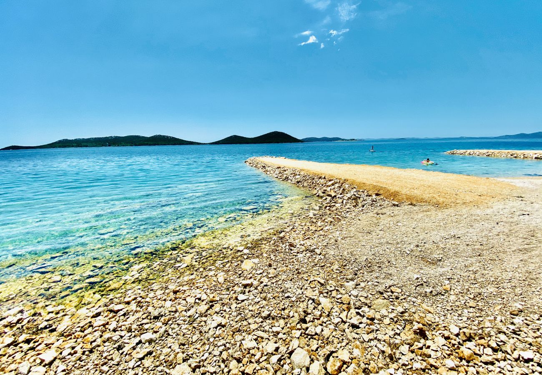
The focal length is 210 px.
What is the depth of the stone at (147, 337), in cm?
437.1
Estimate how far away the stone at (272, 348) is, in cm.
411.3
